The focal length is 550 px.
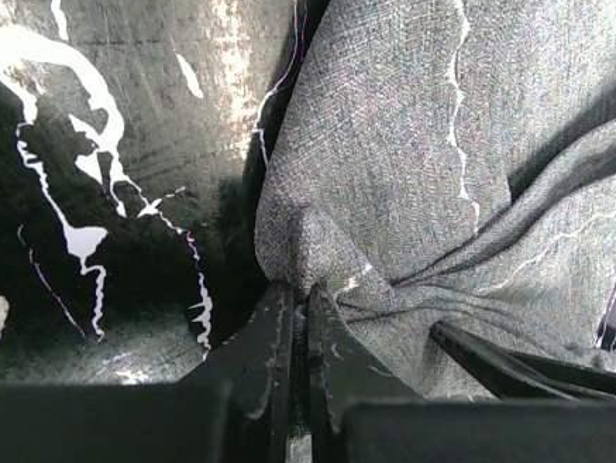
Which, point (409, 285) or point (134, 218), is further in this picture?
point (409, 285)

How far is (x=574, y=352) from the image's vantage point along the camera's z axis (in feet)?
0.867

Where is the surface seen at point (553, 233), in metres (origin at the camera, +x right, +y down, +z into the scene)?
(0.100, 0.001, 0.222)

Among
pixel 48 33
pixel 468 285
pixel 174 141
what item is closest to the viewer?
pixel 48 33

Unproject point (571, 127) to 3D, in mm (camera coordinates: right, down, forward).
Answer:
(110, -43, 228)

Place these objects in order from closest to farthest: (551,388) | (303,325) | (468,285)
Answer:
(303,325), (551,388), (468,285)

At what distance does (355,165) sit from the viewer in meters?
0.150

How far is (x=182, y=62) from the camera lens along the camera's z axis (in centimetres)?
11.0

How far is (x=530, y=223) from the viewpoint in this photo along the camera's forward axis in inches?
8.53

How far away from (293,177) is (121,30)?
0.173 feet

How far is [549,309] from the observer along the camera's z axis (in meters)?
0.245

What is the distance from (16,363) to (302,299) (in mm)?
68

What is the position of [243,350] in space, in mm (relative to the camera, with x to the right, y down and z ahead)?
(-11, 21, 96)

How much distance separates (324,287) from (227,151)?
0.046 metres

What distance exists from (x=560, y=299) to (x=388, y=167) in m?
0.139

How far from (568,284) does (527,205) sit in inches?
2.53

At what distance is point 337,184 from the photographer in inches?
5.82

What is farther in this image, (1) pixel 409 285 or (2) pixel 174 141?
(1) pixel 409 285

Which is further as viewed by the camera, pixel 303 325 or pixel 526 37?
pixel 526 37

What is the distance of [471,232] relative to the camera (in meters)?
0.195

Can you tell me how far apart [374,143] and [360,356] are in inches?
2.77

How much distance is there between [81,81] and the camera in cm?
9.9

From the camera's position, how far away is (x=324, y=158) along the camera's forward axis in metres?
0.141
